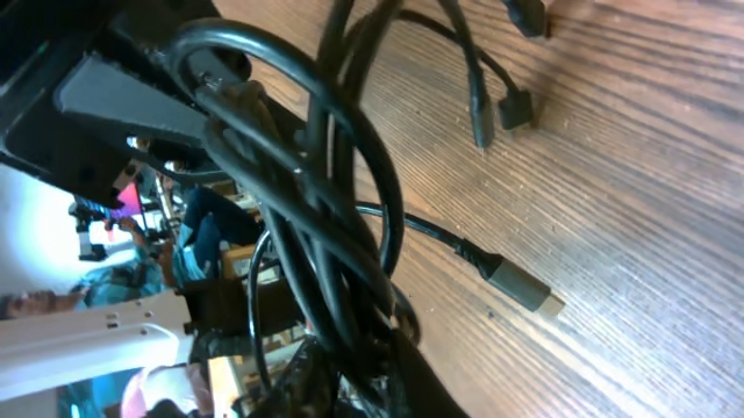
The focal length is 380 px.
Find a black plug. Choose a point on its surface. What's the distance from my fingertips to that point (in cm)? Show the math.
Where the fingertips would meet: at (367, 345), depth ≈ 9.5 cm
Black plug: at (528, 21), depth ≈ 18.2 cm
Ahead = object depth - fingertip depth = 18.2 - 9.5 = 8.7 cm
Right of the fingertips ≈ 7.8 cm
Down from the fingertips ≈ -12.5 cm
Total distance = √(ahead² + right² + down²) = √(8.7² + 7.8² + (-12.5)²) = 17.1 cm
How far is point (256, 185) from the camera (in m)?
0.07
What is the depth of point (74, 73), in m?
0.12
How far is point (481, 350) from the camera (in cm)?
26.8
